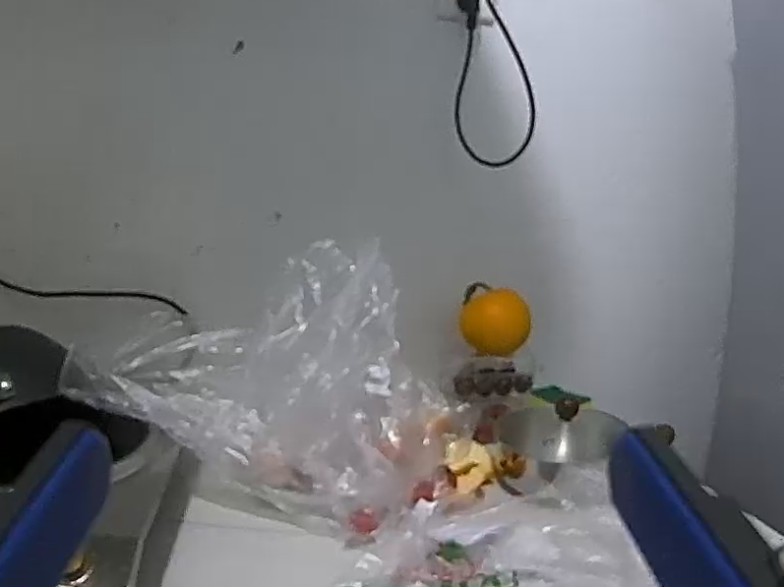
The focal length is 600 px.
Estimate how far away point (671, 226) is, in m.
0.948
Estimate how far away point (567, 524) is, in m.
0.462
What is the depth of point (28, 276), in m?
0.781
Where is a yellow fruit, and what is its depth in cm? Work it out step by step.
Location: (496, 321)
Edge pixels: (459, 315), (531, 328)
Apparent span = √((531 − 459)² + (328 − 315)²) = 73 px
Actual span ≈ 9.8 cm
Distance from the camera = focal length × actual span ÷ apparent span = 600 × 9.8 ÷ 73 = 80.5 cm
